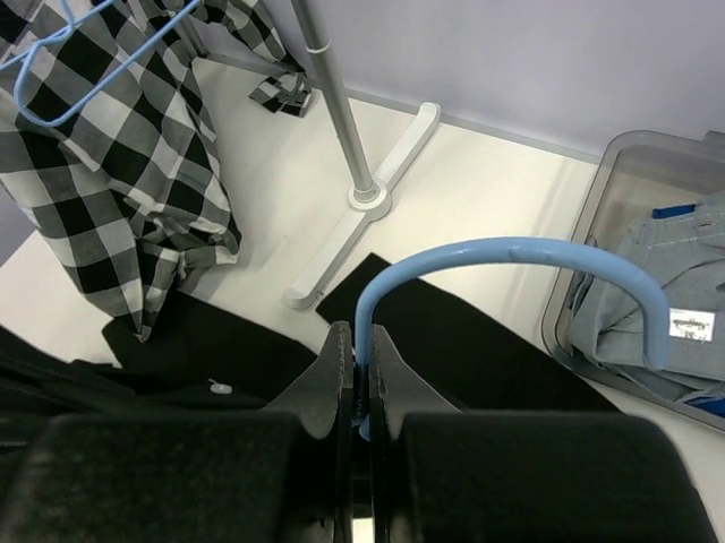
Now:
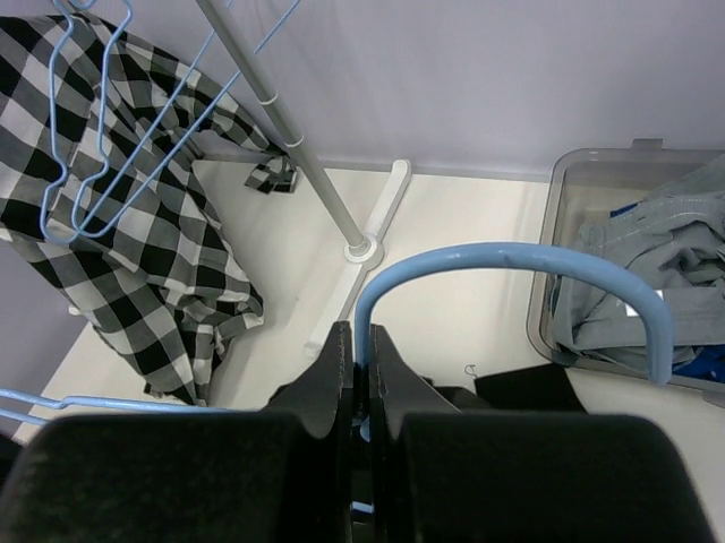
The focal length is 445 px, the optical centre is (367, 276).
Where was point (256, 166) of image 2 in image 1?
[266, 79]
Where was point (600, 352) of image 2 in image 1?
[621, 367]
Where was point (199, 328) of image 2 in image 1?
[163, 253]
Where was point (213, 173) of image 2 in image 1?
[216, 77]
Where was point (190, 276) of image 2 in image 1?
[162, 191]
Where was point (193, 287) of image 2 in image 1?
[162, 205]
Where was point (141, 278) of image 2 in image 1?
[101, 181]
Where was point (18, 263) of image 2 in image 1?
out of view
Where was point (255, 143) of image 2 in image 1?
[270, 50]
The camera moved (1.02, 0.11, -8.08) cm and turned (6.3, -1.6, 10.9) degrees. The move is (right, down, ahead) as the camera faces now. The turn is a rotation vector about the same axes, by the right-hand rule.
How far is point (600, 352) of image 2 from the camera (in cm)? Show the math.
Match in image 1: (621, 367)
Lens distortion: small
With the camera's turn undone = (621, 367) rotated by (-6.3, 1.6, -10.9) degrees = (662, 367)
Disparity in x = 662 - 600 = 62 px
Pixels from centre = 662 - 367 = 295 px
Depth = (focal length * move right - pixels from centre * move ahead) / disparity = (445 * 1.02 - 295 * (-8.08)) / 62 = (453.9 - (-2383.6)) / 62 = 2837.5 / 62 = 45.8 cm
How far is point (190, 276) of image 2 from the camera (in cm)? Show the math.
Match in image 1: (162, 191)
Lens distortion: small
With the camera's turn undone = (162, 191) rotated by (-6.3, 1.6, -10.9) degrees = (171, 279)
Disparity in x = 171 - 190 = -19 px
Pixels from centre = 171 - 367 = -196 px
Depth = (focal length * move right - pixels from centre * move ahead) / disparity = (445 * 1.02 - (-196) * (-8.08)) / (-19) = (453.9 - 1583.68) / (-19) = -1129.78 / (-19) = 59.5 cm
